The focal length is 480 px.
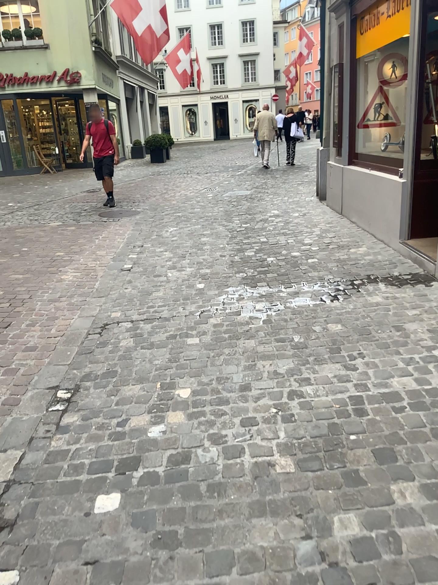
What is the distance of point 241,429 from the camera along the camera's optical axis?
222 cm

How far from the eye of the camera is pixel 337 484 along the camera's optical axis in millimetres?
1834

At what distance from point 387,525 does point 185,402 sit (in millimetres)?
1152

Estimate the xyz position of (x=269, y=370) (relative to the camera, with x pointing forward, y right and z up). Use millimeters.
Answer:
(2713, 287, -470)

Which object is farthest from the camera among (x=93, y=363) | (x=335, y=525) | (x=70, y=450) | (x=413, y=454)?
(x=93, y=363)

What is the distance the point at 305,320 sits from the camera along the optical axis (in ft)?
10.8

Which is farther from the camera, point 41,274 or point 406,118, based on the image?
point 41,274

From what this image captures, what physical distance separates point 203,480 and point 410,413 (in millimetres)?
997

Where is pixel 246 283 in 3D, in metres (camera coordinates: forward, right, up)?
(4.15, 0.24, 0.02)

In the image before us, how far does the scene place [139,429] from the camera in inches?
90.6

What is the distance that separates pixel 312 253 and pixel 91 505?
11.4ft

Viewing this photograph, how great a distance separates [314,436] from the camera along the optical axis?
2123 millimetres

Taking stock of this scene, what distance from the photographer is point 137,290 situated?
4.23 metres

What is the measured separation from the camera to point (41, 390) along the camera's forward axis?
2.74 meters

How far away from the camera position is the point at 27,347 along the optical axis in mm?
3262

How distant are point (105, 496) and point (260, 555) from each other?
0.67 metres

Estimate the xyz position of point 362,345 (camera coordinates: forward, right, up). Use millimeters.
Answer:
(2871, 858, -349)

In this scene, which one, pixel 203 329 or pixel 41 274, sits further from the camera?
pixel 41 274

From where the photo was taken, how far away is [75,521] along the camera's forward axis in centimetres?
180

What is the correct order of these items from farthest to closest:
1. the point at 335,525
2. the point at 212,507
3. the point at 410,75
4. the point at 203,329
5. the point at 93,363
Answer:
the point at 410,75
the point at 203,329
the point at 93,363
the point at 212,507
the point at 335,525

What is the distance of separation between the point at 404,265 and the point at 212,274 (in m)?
1.70

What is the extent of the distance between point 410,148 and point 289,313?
6.45ft

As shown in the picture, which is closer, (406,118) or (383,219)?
(406,118)
